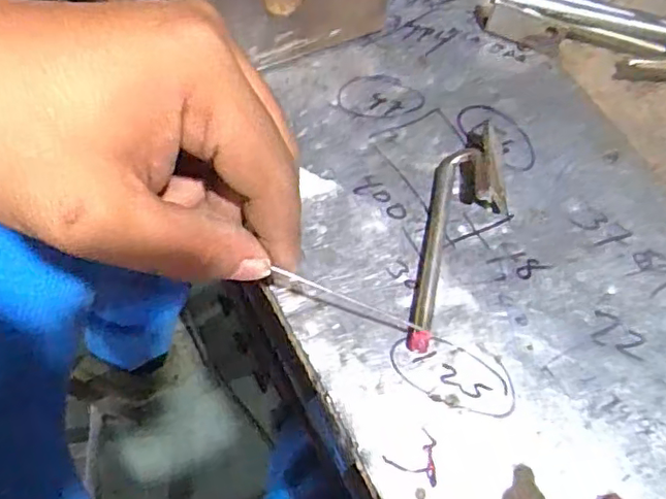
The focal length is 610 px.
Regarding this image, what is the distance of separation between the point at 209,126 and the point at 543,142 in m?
0.192

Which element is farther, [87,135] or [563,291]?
[563,291]

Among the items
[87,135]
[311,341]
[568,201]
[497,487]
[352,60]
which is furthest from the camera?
[352,60]

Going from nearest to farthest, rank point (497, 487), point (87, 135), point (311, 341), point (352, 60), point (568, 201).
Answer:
1. point (87, 135)
2. point (497, 487)
3. point (311, 341)
4. point (568, 201)
5. point (352, 60)

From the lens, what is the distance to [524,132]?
309mm

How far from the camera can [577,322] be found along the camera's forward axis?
0.267m

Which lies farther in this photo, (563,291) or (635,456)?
(563,291)

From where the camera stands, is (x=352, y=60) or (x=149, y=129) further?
(x=352, y=60)

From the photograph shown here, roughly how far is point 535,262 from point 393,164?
3.23 inches

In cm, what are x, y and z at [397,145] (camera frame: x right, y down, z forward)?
(3.2, -5.2, 30.6)

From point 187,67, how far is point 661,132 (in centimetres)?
24.9

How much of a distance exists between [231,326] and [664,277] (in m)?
0.845

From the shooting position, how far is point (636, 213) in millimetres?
287

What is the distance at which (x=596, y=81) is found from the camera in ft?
1.061

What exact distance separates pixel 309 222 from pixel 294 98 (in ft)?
0.237

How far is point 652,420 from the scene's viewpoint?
9.81 inches

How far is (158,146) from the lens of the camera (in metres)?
0.178

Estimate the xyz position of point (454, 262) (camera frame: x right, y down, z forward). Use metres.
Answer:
(0.056, 0.006, 0.279)

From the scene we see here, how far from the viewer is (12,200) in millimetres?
171

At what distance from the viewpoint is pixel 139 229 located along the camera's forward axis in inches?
7.28

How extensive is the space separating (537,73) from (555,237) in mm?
97

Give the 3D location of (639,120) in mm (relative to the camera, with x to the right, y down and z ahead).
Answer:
(157, -66, 312)

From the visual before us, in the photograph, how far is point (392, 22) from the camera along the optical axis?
33.8 cm
